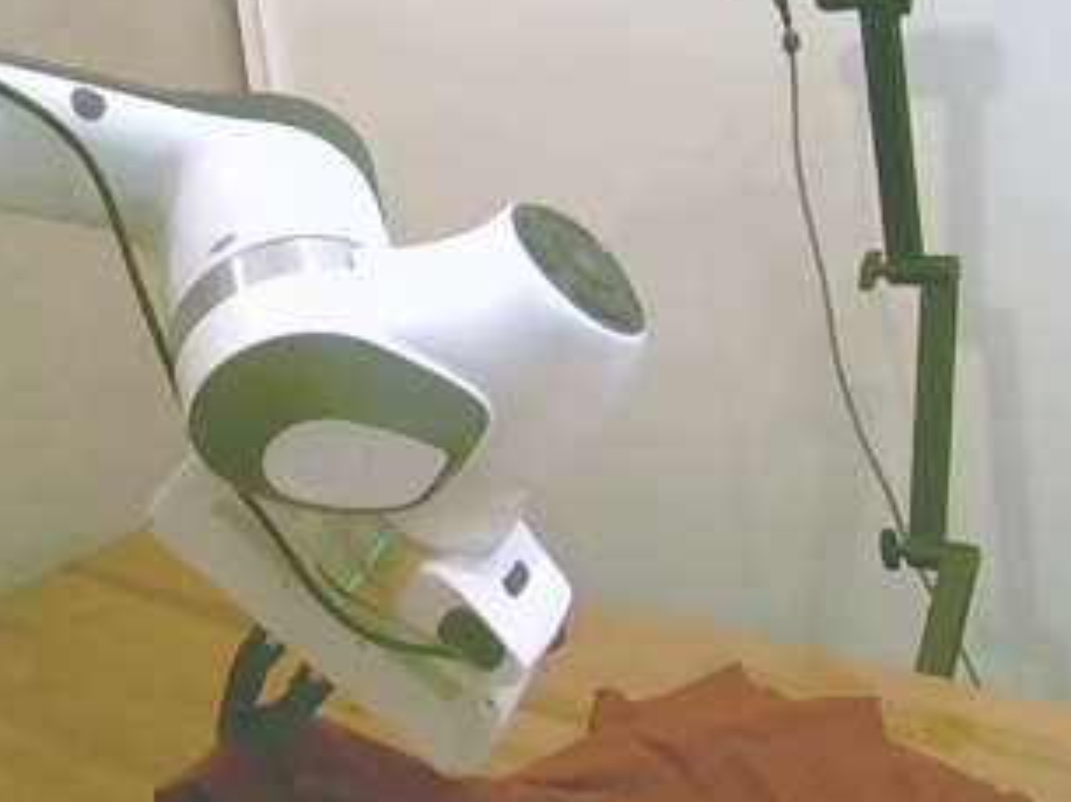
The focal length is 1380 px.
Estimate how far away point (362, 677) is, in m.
0.645
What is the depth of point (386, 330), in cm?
49.0
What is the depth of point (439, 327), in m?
0.498
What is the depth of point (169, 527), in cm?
66.3
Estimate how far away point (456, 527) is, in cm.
56.6
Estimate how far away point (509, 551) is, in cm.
61.2
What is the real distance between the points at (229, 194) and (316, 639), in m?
0.228
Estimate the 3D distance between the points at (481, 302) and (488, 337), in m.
0.013
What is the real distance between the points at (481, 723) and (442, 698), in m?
0.021
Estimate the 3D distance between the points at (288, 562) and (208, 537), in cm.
4.2
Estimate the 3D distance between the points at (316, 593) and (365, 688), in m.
0.052
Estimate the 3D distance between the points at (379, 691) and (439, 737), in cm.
3.4
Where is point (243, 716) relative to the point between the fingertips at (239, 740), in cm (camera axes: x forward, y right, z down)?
-2.5, 0.4, -1.9
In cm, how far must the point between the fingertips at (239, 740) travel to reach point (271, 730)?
3.9
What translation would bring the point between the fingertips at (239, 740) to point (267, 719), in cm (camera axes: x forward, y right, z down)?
-3.2, 1.7, -1.9
